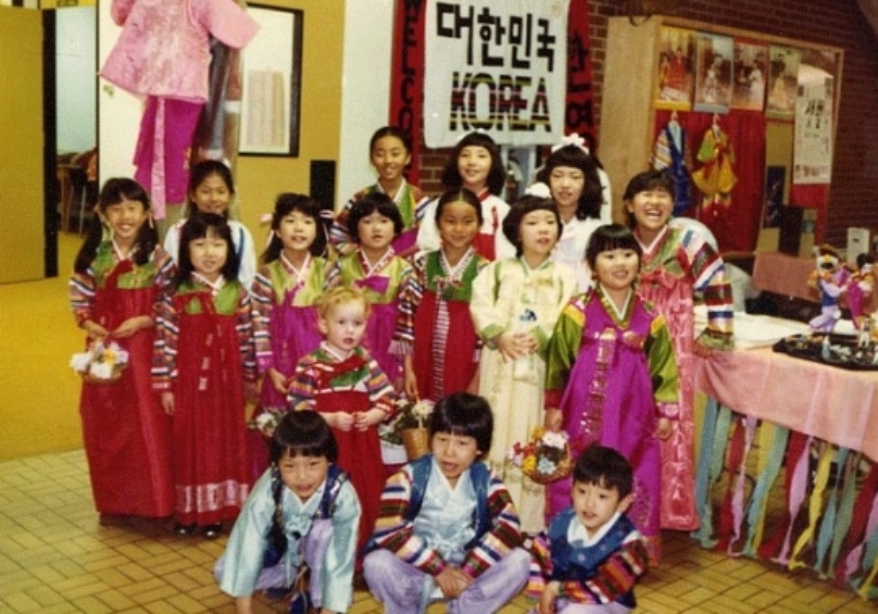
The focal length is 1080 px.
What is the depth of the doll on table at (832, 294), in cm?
416.4
